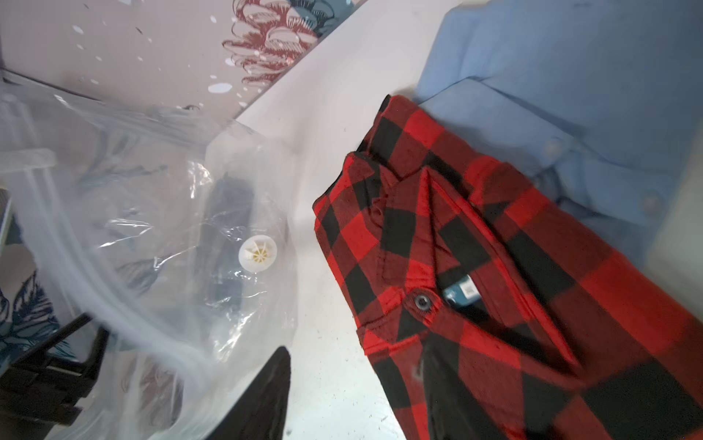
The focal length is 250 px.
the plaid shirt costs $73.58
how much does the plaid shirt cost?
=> it costs $73.58.
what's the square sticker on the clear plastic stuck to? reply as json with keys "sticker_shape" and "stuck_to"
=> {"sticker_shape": "round, not square", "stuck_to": "clear plastic"}
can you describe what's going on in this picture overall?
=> a red and black plaid garment lies on a white surface, with a blue folded garment next to it. on the left there's some clear plastic that looks like a bag, and patterned fabric shows behind it. dark gripper fingers poke in from the bottom.
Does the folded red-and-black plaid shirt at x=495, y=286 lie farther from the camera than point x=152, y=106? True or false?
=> False.
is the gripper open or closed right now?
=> the gripper is open.
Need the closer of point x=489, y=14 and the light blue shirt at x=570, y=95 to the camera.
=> The light blue shirt at x=570, y=95.
